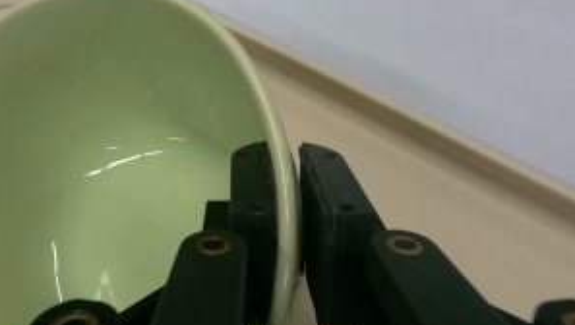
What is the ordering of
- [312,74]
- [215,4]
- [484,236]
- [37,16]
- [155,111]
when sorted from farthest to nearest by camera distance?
[215,4] → [312,74] → [484,236] → [155,111] → [37,16]

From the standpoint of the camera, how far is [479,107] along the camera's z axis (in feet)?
0.535

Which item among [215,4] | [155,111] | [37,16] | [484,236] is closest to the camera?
[37,16]

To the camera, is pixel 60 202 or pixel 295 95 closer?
pixel 60 202

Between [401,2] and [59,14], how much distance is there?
0.142 meters

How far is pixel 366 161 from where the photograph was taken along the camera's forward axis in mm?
157

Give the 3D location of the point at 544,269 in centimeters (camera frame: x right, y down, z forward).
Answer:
(8.0, 3.4, 14.0)

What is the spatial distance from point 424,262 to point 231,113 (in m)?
0.060

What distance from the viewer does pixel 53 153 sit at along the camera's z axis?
122mm

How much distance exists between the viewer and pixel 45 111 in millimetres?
109

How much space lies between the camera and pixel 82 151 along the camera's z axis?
12.8cm

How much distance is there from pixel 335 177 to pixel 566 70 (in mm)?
128

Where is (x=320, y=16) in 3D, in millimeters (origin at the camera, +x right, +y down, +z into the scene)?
(14, -64, 185)

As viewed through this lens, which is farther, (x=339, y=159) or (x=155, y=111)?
(x=155, y=111)

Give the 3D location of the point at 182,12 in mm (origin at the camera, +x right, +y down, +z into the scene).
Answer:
(-21, -30, 81)

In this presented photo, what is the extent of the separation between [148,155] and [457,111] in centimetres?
11.4

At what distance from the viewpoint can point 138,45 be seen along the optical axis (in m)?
0.094

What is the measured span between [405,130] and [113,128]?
0.101m

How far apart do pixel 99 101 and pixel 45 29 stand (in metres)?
0.028

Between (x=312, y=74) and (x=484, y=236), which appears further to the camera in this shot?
(x=312, y=74)

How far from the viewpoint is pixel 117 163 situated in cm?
13.6

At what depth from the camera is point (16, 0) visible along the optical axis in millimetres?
206

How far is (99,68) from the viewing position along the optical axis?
102mm
